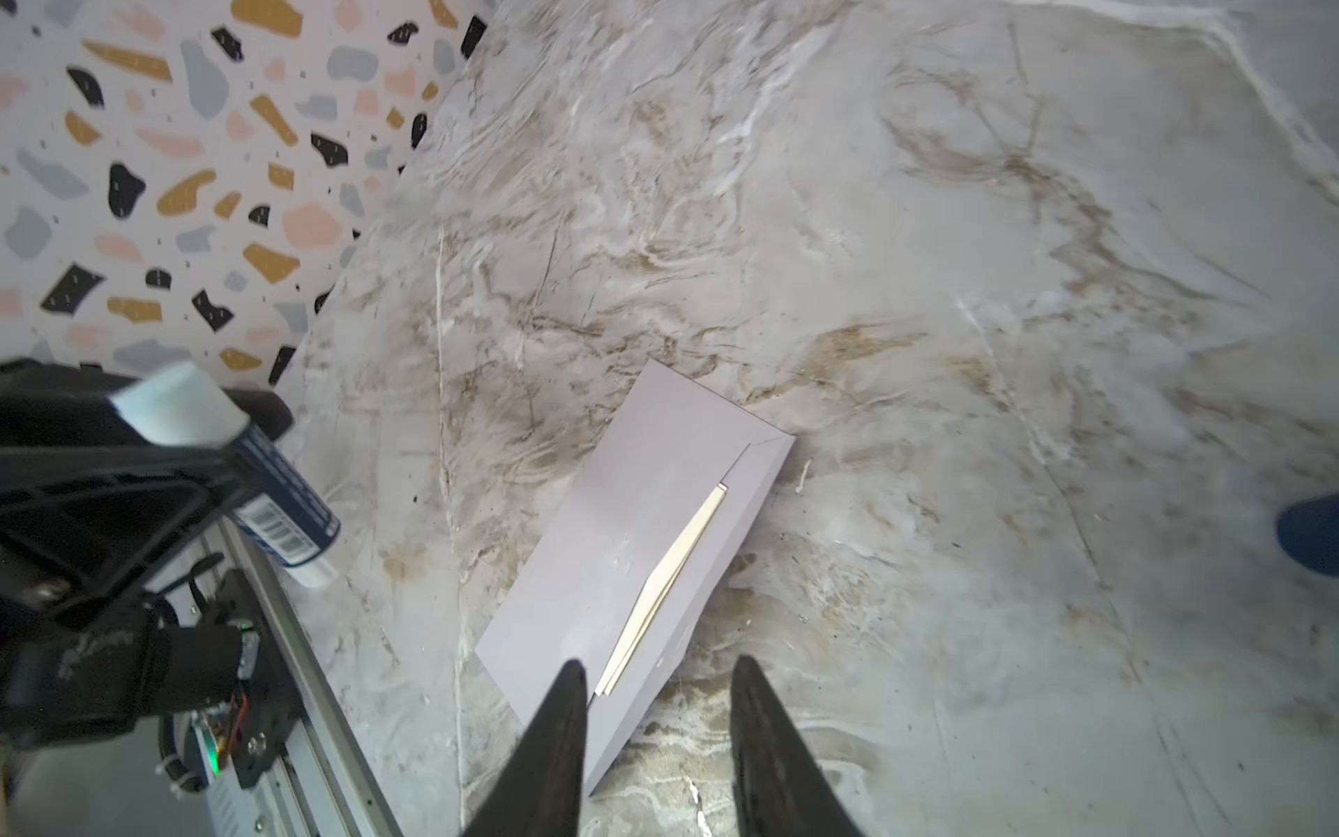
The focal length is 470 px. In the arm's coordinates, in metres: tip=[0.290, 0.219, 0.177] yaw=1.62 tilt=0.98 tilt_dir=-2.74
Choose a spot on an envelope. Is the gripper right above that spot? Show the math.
Envelope: pixel (681, 443)
Where the gripper would land: (808, 657)
Gap right in the picture ≈ -0.062 m
Gap up in the picture ≈ 0.112 m
Picture right, in the arm's axes = (cos(yaw), sin(yaw)) = (cos(1.62), sin(1.62)) = (-0.049, 0.999)
Picture up, in the arm's axes = (-sin(yaw), cos(yaw)) = (-0.999, -0.049)
Move = gap right × picture right + gap up × picture up = -0.062 × (-0.049, 0.999) + 0.112 × (-0.999, -0.049) = (-0.109, -0.067) m
Target = tip + move = (0.290, 0.219) + (-0.109, -0.067) = (0.181, 0.152) m
Length of the move = √((-0.109)² + (-0.067)²) = 0.128 m
Lined up (within 0.02 m)? 0.128 ≥ 0.02, so no
